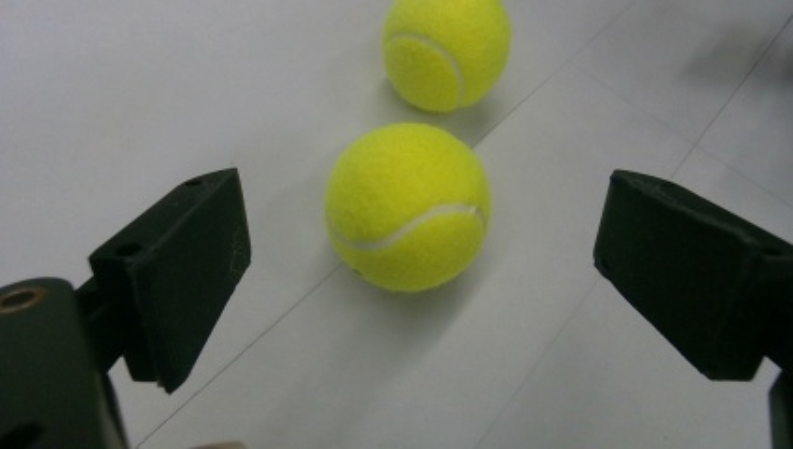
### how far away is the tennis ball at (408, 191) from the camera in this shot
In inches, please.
Close to 5.3 in.

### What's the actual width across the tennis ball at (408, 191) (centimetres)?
That'd be about 6.0 cm.

